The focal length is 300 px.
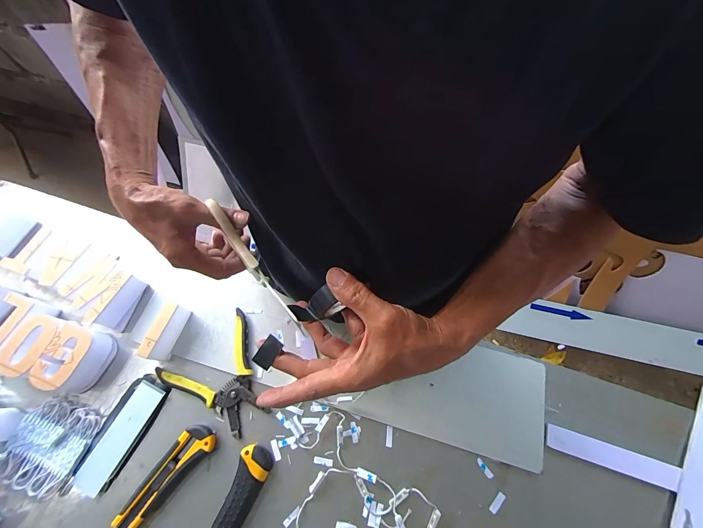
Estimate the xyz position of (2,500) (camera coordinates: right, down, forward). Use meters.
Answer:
(-0.444, 0.300, 0.387)

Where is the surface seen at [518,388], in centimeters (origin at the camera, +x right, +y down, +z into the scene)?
(23.6, 17.5, 42.9)

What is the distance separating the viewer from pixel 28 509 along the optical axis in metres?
0.385

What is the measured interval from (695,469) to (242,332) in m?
0.618

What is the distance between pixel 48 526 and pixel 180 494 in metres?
0.166

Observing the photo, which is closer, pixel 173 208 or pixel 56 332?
pixel 173 208

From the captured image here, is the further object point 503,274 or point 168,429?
point 168,429

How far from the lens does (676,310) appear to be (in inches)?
43.53

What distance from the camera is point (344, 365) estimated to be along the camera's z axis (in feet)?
0.842

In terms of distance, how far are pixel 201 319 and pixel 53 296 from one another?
0.256m

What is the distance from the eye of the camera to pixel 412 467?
1.293 ft

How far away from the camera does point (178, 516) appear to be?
1.232ft

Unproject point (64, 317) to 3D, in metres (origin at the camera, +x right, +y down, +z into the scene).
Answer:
(-0.462, 0.085, 0.491)

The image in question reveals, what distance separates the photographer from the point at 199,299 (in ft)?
1.630

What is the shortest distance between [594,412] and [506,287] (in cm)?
29.1

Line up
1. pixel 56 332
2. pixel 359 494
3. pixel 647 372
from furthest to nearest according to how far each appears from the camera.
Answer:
pixel 647 372, pixel 56 332, pixel 359 494

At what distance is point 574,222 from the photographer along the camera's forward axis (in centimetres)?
28.6

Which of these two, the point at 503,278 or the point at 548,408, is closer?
the point at 503,278

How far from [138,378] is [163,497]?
159 mm

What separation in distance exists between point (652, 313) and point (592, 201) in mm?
1283

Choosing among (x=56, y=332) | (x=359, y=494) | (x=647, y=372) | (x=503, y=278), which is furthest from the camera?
(x=647, y=372)

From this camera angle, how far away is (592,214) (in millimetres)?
280

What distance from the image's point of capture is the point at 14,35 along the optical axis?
4.056 ft
